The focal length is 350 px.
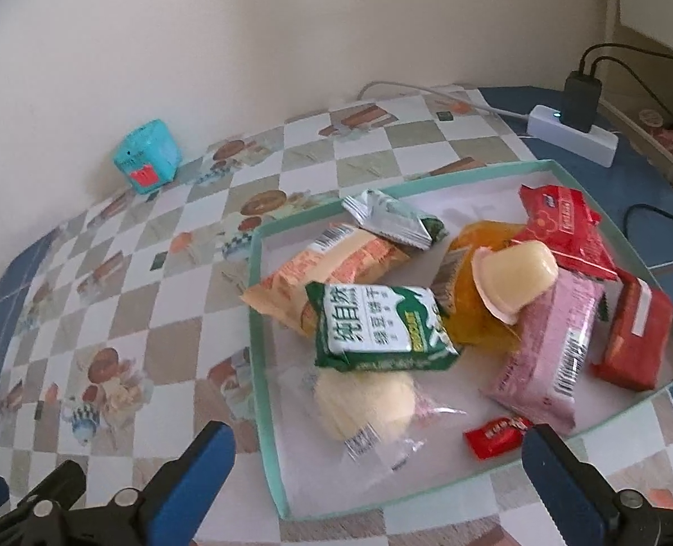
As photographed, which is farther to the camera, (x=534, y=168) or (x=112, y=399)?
(x=534, y=168)

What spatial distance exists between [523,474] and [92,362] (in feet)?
1.320

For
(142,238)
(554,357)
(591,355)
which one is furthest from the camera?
(142,238)

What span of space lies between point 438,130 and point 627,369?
34.5 cm

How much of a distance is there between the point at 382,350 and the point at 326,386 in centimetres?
4.3

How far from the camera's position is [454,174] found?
0.289m

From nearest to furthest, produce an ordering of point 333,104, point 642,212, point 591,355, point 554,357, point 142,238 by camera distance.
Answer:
point 554,357
point 591,355
point 642,212
point 142,238
point 333,104

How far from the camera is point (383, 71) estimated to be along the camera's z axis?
0.459 m

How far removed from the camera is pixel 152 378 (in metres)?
0.264

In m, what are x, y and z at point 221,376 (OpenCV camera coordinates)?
(-0.090, 0.077, 0.248)

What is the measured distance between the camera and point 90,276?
1.293ft

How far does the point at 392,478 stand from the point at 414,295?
109 mm

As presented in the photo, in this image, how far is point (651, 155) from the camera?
0.314 m

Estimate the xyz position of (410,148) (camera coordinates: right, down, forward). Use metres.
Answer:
(0.081, -0.147, 0.379)

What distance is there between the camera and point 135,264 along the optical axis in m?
0.372

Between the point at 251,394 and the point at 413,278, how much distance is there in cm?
14.9

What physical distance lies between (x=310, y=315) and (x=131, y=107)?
0.505 metres

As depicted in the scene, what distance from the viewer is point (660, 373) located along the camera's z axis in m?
0.159

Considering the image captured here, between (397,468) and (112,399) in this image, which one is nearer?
(397,468)

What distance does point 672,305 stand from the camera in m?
0.148

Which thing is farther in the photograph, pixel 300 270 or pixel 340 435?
pixel 300 270

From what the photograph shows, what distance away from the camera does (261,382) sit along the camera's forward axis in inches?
8.60

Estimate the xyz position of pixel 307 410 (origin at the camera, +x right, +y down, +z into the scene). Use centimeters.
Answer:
(-2.1, 8.9, 21.4)
